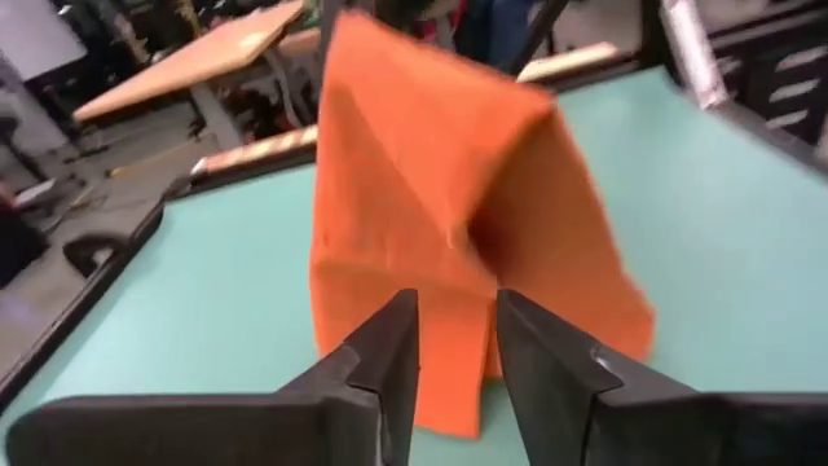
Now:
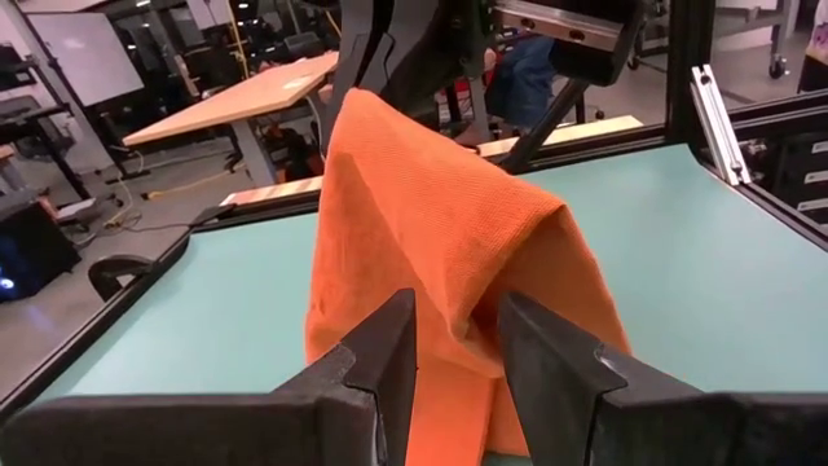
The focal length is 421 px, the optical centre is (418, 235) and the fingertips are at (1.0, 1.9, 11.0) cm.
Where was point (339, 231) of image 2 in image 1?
[339, 162]
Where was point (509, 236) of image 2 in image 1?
[502, 143]
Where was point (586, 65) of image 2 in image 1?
out of view
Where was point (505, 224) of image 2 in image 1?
[498, 132]
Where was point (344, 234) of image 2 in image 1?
[344, 165]
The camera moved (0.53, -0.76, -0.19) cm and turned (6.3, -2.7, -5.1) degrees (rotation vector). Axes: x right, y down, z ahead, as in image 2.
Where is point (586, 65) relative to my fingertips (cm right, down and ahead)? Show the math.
In image 1: out of view, so can't triangulate
Estimated depth: about 17.5 cm
Right of the camera: about 7.1 cm
Down from the camera: about -7.2 cm
From the fingertips = (right, down, depth) - fingertips = (7.1, -7.2, 17.5) - (1.0, 1.9, 11.0) = (6.1, -9.1, 6.5) cm
Between the fingers? no
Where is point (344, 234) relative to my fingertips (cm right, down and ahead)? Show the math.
In image 1: (344, 165)
Lens distortion: small, but there's too little parallax to triangulate reliably
Estimated depth: about 16.6 cm
Right of the camera = (x - centre x) * depth / focal length = (344 - 418) * 16.6 / 421 = -2.9 cm
Down from the camera = (y - centre y) * depth / focal length = (234 - 235) * 16.6 / 421 = 0.0 cm
From the fingertips = (right, down, depth) - fingertips = (-2.9, 0.0, 16.6) - (1.0, 1.9, 11.0) = (-3.9, -1.9, 5.6) cm
Between the fingers? no
